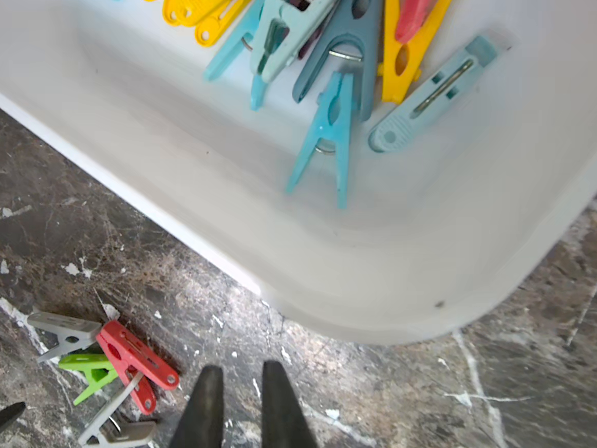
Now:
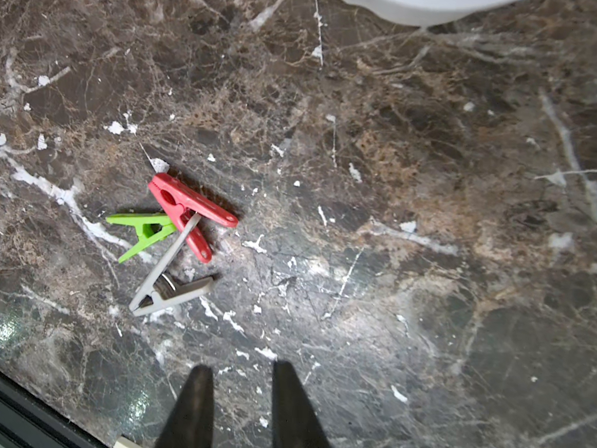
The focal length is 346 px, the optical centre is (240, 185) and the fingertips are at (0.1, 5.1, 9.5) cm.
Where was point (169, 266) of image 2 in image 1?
[117, 409]
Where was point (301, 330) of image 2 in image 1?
out of view
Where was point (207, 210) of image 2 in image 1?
[149, 371]
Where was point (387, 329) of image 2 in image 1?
out of view
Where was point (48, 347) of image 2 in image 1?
out of view
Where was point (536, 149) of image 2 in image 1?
[446, 370]
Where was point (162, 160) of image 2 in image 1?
[113, 307]
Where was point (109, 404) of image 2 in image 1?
out of view
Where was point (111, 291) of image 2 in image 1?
[65, 413]
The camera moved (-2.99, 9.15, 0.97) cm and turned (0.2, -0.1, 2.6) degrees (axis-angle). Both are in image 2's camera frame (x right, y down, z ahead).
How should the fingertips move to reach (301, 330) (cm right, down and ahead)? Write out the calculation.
In image 1: out of view, so can't triangulate
Depth by eye ≈ 19.8 cm
Right of the camera ≈ 3.5 cm
Down from the camera ≈ 7.7 cm
From the fingertips = (right, down, depth) − fingertips = (3.5, 7.7, 19.8) − (0.1, 5.1, 9.5) = (3.4, 2.6, 10.3) cm
Would closing now pinch that exact spot? no
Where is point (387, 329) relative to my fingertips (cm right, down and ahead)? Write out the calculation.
In image 1: out of view, so can't triangulate
Depth by eye ≈ 18.2 cm
Right of the camera ≈ 7.7 cm
Down from the camera ≈ 7.0 cm
From the fingertips = (right, down, depth) − fingertips = (7.7, 7.0, 18.2) − (0.1, 5.1, 9.5) = (7.6, 1.9, 8.7) cm
Would closing now pinch that exact spot? no
